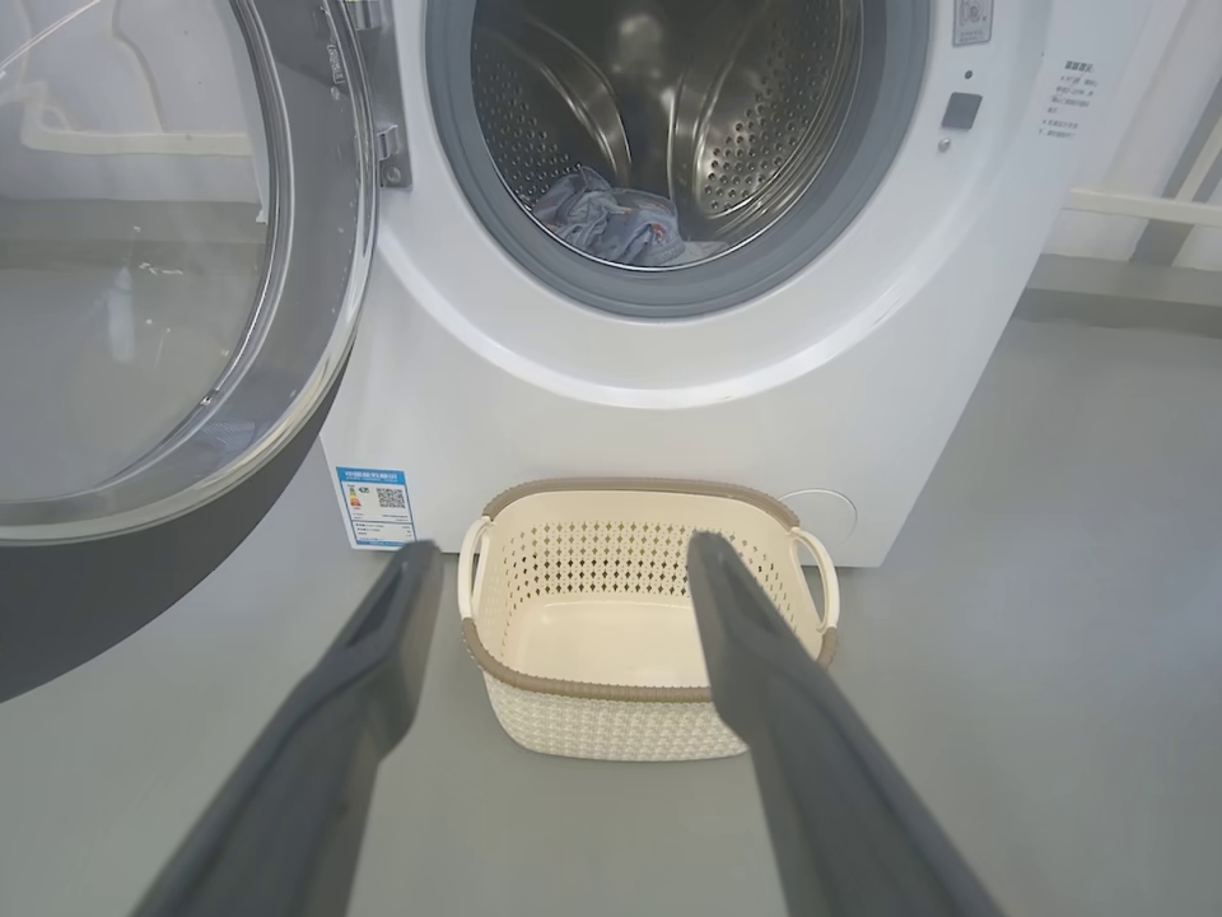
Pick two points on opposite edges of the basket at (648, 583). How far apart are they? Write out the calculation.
True size ≈ 23.0 cm
Edges: (648, 480), (648, 759)
Size in pixels = 759 − 480 = 279 px
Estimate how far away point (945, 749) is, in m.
0.513
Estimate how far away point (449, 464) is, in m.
0.562
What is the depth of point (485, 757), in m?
0.494
